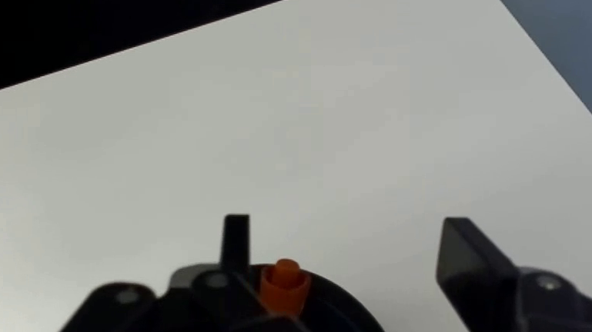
Operator: Roughly how far is pixel (352,22) from pixel (31,311) in the actual scene?
Robot: 11.1 inches
Operator: Is pixel (192,245) nearer to the camera than pixel (352,22), or the other way round?
Robot: pixel (192,245)
Operator: Tell me which of pixel (31,311) and pixel (255,89) sits nearer to the lens.
Robot: pixel (31,311)
Operator: How far away does pixel (359,328) sit from the point where this was shot?
Robot: 8.7 inches
Operator: distance pixel (192,245) and pixel (255,89)
Robot: 4.5 inches
Operator: Tell which is farther away: pixel (397,40) or pixel (416,306).
Robot: pixel (397,40)
